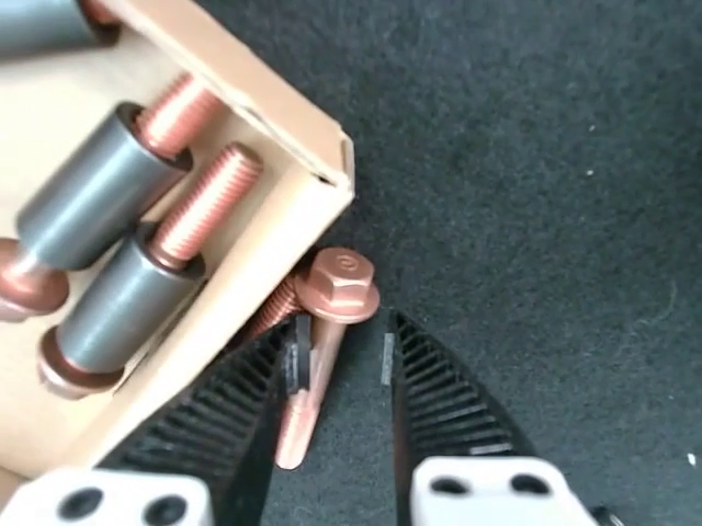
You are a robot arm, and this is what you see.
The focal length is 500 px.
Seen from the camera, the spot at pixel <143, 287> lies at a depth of 130 millimeters.
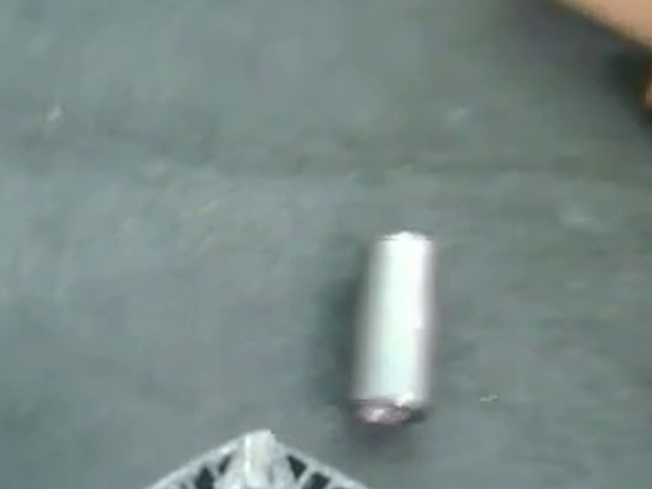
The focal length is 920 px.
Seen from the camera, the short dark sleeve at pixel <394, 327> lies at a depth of 181 millimeters.
